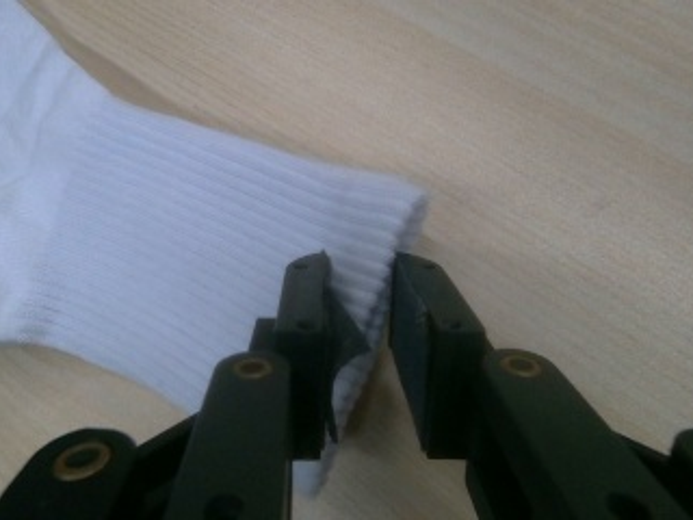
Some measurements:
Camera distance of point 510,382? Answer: That's 7 cm.
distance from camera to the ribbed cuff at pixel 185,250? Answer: It's 11 cm away.
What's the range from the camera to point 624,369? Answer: That's 11 cm.
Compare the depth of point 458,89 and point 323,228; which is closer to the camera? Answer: The closer one is point 323,228.
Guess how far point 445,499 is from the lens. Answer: The camera is 12 cm from point 445,499.
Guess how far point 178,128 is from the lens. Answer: Point 178,128 sits about 11 cm away.
